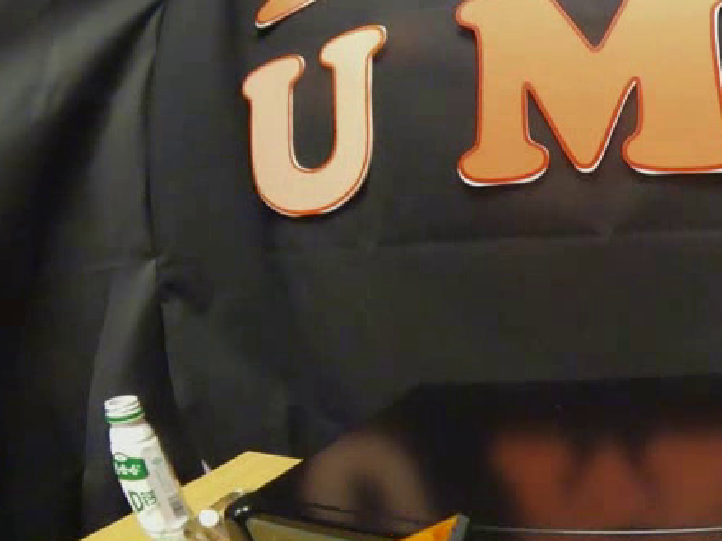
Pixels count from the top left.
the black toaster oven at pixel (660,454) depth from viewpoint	17.7 cm
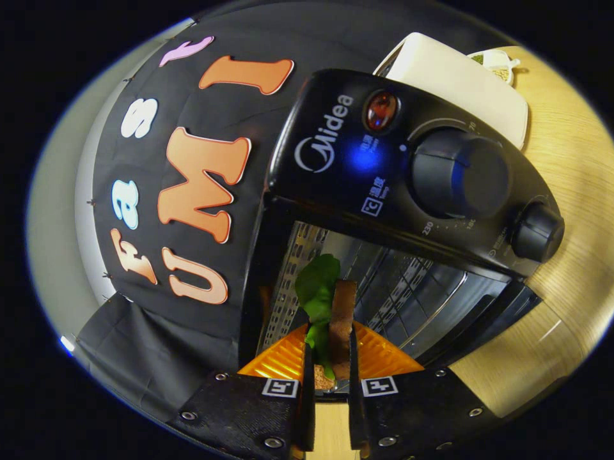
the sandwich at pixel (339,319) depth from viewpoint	12.0 cm
